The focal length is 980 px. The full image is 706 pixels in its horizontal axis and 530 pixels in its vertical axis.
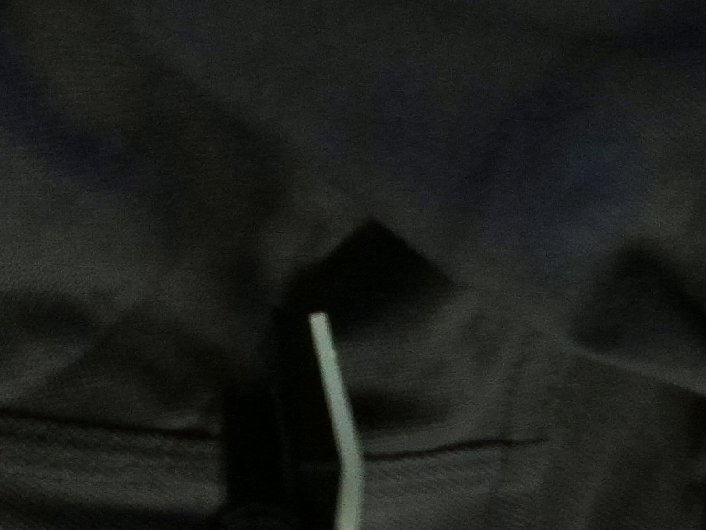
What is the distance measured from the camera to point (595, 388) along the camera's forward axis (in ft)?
0.554

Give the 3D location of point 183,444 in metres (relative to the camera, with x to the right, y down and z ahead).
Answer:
(-0.026, 0.027, 0.147)

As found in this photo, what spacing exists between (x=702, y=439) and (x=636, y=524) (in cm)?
1.8

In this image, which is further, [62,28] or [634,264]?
[634,264]

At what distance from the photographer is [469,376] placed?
15.9cm

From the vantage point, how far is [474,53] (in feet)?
0.453

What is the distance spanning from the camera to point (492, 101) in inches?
5.54

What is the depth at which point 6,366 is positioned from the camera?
135mm

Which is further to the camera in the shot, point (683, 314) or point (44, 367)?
point (683, 314)

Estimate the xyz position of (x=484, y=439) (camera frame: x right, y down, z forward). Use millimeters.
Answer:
(21, 28, 165)

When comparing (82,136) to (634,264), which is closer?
(82,136)

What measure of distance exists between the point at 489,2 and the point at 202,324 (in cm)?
5.9

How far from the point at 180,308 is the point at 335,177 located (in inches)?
1.16

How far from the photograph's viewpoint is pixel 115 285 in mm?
140

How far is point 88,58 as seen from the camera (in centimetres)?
12.8

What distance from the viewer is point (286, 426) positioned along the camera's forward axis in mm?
113

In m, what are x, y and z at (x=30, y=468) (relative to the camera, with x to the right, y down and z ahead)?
(-0.047, 0.030, 0.138)

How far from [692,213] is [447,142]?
41mm

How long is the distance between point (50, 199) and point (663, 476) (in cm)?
11.4

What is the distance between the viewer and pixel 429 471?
162 millimetres
